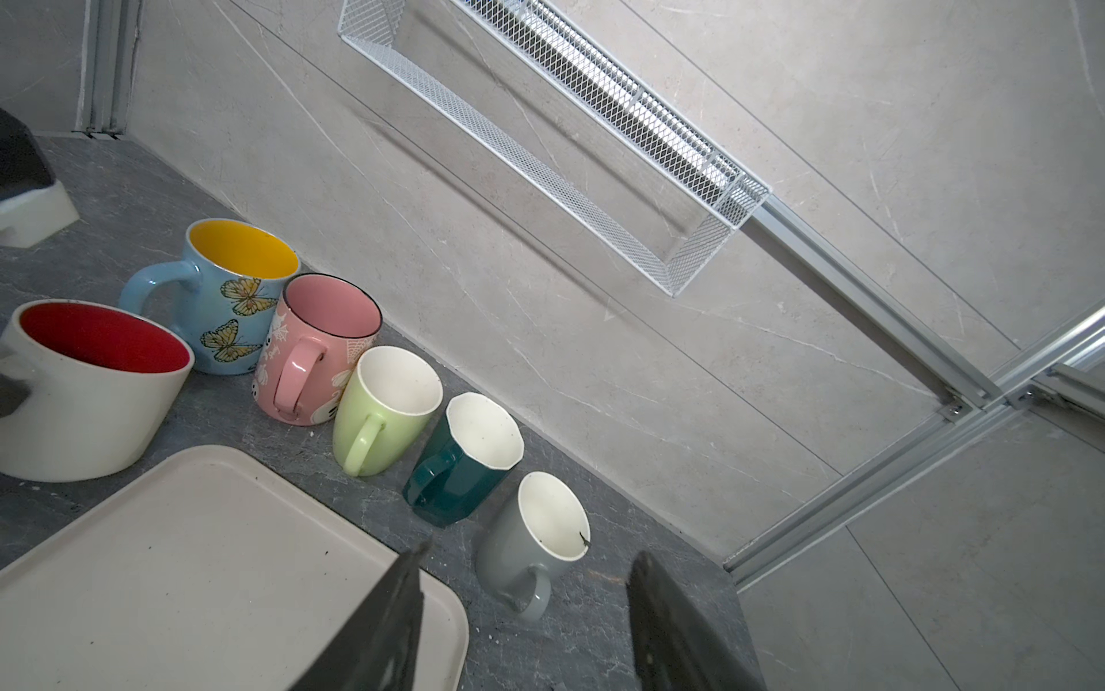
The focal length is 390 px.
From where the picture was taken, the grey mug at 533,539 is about 0.324 m away.
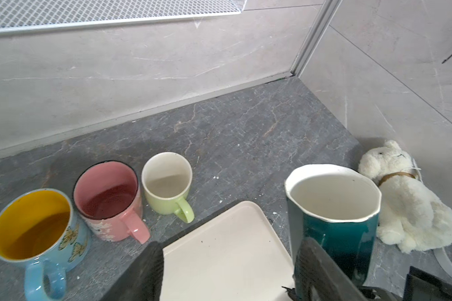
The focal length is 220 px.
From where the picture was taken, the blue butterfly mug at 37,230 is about 0.341 m away.
